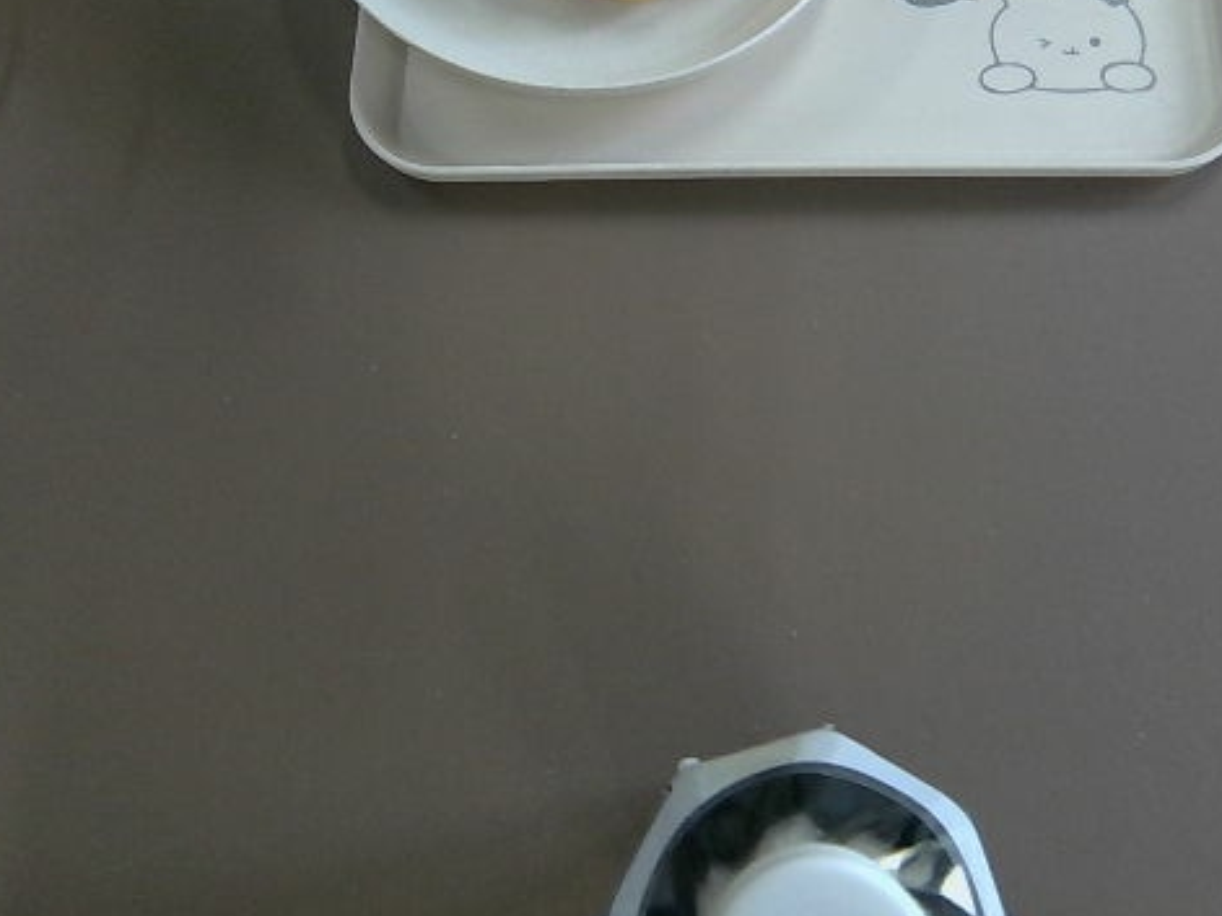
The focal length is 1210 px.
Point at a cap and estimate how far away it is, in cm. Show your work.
Pixel: (813, 906)
Edge pixels: (717, 899), (917, 899)
Size in pixels = 917 - 717 = 200 px
Actual size ≈ 3.2 cm
Depth = focal length × actual size / size in pixels = 1210 × 3.2 / 200 = 19.4 cm
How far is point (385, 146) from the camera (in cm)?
41.3
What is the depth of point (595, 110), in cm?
42.0
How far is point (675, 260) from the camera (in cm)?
40.3
